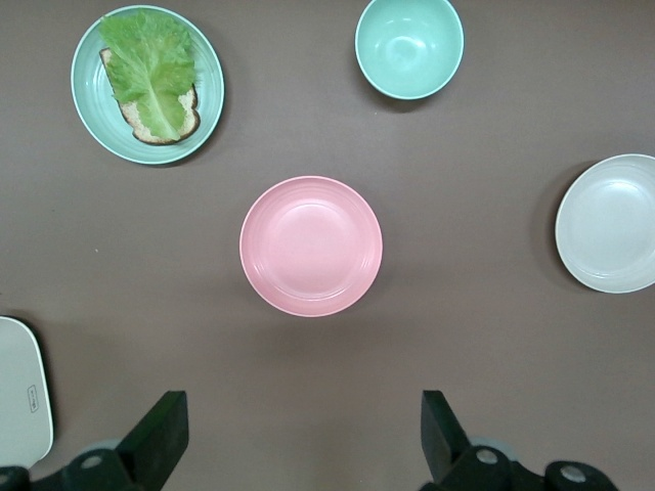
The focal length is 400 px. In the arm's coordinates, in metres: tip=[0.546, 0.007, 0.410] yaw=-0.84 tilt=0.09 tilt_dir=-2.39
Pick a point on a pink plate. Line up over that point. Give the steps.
Pink plate: pixel (310, 246)
Where the gripper would land: (323, 243)
Gap right in the image ~ -0.018 m
Gap up in the image ~ -0.004 m
Image right, in the arm's axes = (cos(yaw), sin(yaw)) = (cos(-0.84), sin(-0.84)) = (0.667, -0.745)
Image up, in the arm's axes = (-sin(yaw), cos(yaw)) = (0.745, 0.667)
Move = gap right * image right + gap up * image up = -0.018 * (0.667, -0.745) + (-0.004) * (0.745, 0.667) = (-0.015, 0.011) m
New position = tip + move = (0.546, 0.007) + (-0.015, 0.011) = (0.531, 0.018) m
Distance to move = sqrt((-0.015)**2 + 0.011**2) = 0.019 m
Lined up to begin with (within 0.02 m)? 0.019 < 0.02, so yes
